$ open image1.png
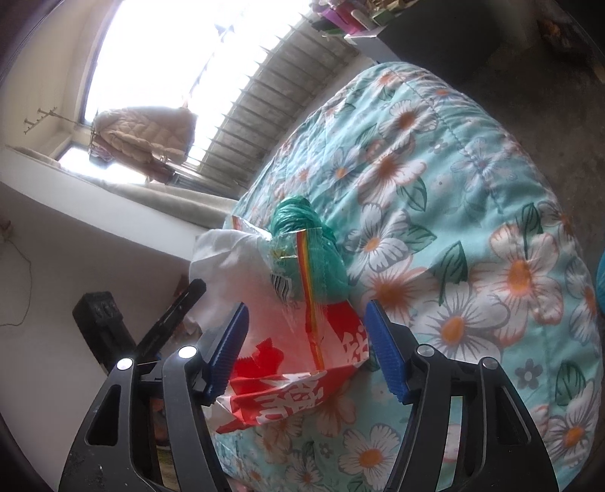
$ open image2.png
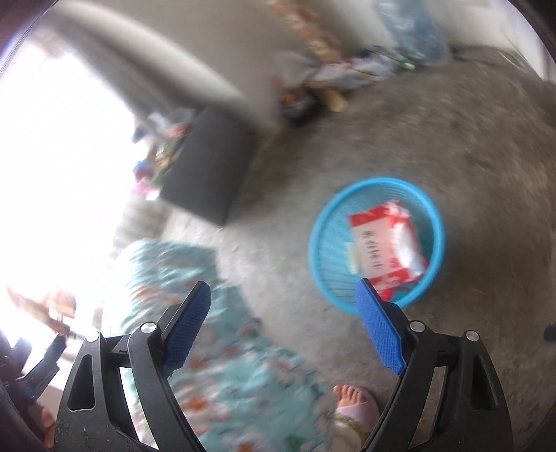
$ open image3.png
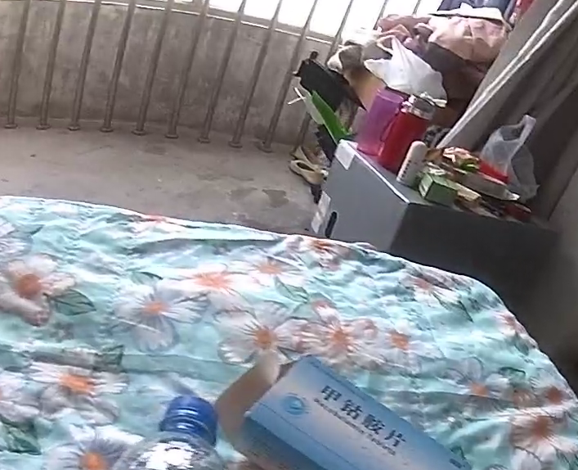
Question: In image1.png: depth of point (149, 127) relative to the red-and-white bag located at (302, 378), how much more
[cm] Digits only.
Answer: 119.8

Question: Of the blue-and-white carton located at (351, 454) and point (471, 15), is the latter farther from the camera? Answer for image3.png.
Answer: Yes

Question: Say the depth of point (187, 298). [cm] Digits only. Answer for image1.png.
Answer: 21.4

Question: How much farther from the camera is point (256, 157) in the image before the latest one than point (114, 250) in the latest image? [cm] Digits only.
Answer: 73.7

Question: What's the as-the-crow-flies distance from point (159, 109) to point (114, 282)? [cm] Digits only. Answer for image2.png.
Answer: 101.4

